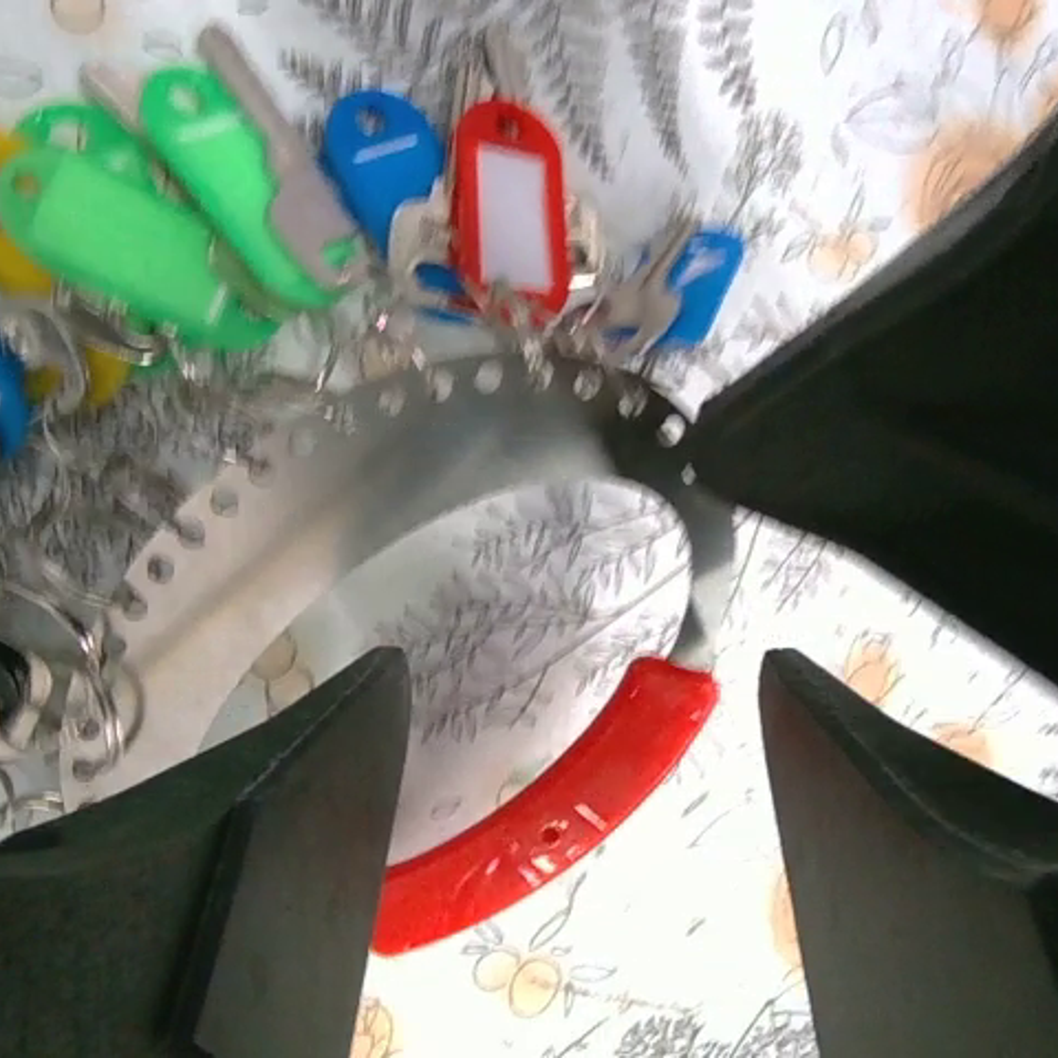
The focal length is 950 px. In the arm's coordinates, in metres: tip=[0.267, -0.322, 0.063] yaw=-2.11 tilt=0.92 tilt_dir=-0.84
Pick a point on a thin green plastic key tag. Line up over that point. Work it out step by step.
Thin green plastic key tag: at (100, 230)
Where the gripper would land: (500, 626)
Offset right in the picture ≈ -0.073 m
Offset up in the picture ≈ 0.069 m
Picture right, in the arm's axes = (cos(yaw), sin(yaw)) = (cos(-2.11), sin(-2.11)) = (-0.513, -0.858)
Picture up, in the arm's axes = (-sin(yaw), cos(yaw)) = (0.858, -0.513)
Move = offset right · picture right + offset up · picture up = -0.073 · (-0.513, -0.858) + 0.069 · (0.858, -0.513) = (0.097, 0.027) m
Target = tip + move = (0.267, -0.322) + (0.097, 0.027) = (0.364, -0.295) m
Distance to move = √(0.097² + 0.027²) = 0.101 m
Lined up before moving (within 0.02 m)? 0.101 ≥ 0.02, so no
